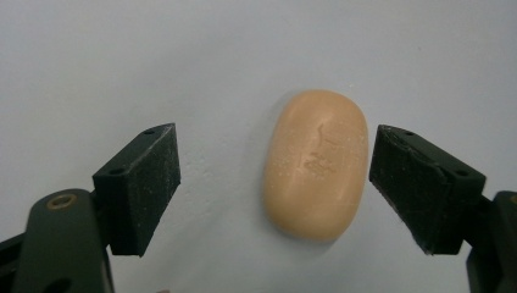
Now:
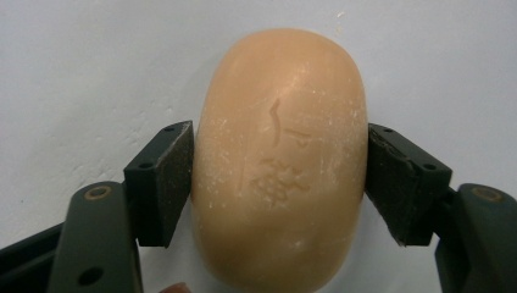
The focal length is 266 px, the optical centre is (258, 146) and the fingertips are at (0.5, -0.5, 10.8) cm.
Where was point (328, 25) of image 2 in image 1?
[344, 90]
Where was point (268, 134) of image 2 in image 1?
[315, 140]
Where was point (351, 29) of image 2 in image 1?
[358, 94]
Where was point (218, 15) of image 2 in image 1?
[283, 79]
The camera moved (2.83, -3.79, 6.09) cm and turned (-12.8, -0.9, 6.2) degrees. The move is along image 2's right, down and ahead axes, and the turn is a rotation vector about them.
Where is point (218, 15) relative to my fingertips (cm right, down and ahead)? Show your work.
Match in image 1: (283, 79)
Lens distortion: small
Without the rotation = (283, 79) rotated by (12.8, 0.9, -6.2) degrees = (278, 8)
Parallax in x = 278 - 218 = 60 px
Pixels from centre = 278 - 258 = 20 px
Depth = (focal length * move right - pixels from centre * move ahead) / parallax = (266 * 2.83 - 20 * 6.09) / 60 = (752.78 - 121.8) / 60 = 630.98 / 60 = 10.5 cm
Right of the camera = (x - centre x) * depth / focal length = (218 - 258) * 10.5 / 266 = -1.6 cm
Down from the camera = (y - centre y) * depth / focal length = (15 - 146) * 10.5 / 266 = -5.2 cm
From the fingertips = (right, down, depth) - fingertips = (-1.6, -5.2, 10.5) - (0.5, -0.5, 10.8) = (-2.1, -4.7, -0.3) cm
Between the fingers? no
